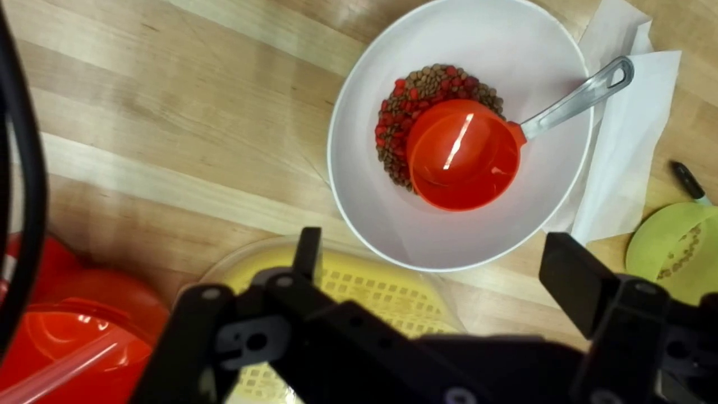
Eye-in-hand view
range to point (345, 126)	25 cm
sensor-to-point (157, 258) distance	31 cm
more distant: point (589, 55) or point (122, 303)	point (589, 55)
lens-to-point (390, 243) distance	28 cm
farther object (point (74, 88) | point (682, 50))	point (682, 50)
